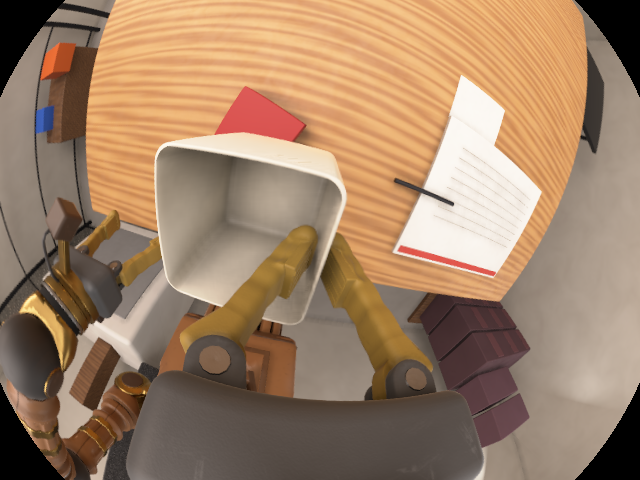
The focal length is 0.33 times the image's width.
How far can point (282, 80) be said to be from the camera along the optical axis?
35.4cm

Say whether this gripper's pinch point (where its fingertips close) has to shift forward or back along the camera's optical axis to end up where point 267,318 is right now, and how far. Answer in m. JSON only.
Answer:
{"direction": "back", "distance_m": 0.019}

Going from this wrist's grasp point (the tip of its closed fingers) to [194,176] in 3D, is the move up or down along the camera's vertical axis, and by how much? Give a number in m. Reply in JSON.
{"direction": "up", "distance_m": 0.044}

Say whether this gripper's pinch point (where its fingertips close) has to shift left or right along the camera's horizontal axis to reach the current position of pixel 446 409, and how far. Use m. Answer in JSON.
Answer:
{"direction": "right", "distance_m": 0.036}

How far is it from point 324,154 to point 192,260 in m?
0.12

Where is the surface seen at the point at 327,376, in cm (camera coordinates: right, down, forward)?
(5.8, 104.9, 138.9)

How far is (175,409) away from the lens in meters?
0.02

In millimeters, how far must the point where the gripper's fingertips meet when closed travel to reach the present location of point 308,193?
63

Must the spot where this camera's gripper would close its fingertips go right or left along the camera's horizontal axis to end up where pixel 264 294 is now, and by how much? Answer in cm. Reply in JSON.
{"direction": "left", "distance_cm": 1.9}

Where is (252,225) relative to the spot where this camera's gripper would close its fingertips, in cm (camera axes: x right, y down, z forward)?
(-6.2, -1.8, 5.9)

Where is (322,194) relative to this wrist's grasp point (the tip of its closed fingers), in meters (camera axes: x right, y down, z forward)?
(0.005, -0.043, 0.042)

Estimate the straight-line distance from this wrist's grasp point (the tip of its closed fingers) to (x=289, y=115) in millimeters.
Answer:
303

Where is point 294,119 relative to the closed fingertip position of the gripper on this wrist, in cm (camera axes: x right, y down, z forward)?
(-4.3, -22.0, 19.8)

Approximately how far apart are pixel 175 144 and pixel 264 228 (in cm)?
13.2

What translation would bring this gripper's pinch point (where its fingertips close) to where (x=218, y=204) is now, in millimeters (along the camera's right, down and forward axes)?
(-84, -35, 28)

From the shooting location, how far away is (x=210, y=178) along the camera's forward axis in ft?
0.44

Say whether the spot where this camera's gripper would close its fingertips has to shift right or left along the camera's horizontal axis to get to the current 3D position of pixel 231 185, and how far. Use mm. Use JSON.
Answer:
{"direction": "left", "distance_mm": 77}

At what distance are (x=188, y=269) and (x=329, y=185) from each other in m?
0.12

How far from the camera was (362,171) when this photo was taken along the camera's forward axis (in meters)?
0.46

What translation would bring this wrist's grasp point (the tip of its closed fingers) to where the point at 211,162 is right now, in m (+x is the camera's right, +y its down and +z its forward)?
(-0.073, -0.059, -0.008)
